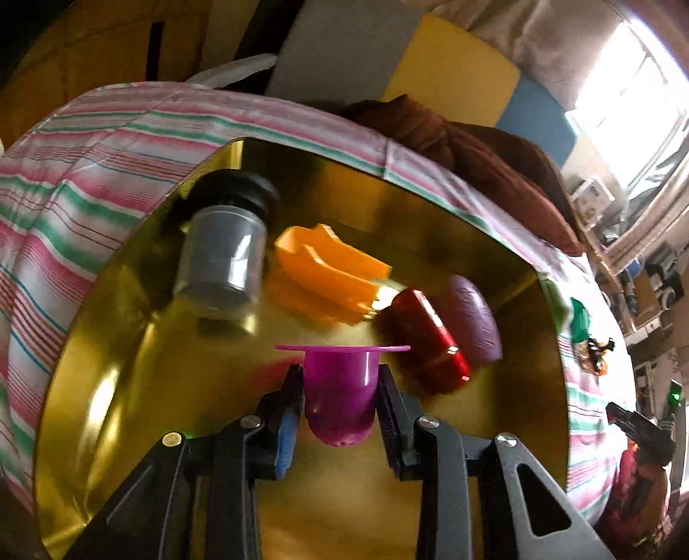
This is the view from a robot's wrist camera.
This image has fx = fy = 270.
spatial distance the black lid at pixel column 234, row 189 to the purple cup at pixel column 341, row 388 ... 0.107 m
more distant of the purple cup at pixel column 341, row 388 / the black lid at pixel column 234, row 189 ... the black lid
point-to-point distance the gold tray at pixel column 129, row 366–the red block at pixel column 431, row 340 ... 0.172 m
